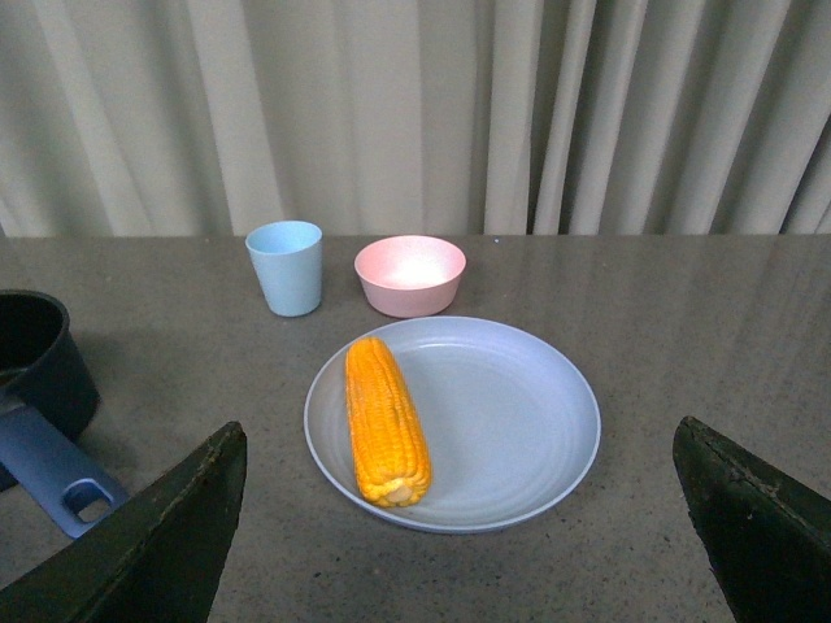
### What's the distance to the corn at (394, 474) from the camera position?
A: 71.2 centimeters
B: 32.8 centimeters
B

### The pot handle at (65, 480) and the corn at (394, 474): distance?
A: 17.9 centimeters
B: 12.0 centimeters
A

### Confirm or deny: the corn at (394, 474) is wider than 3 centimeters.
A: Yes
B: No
A

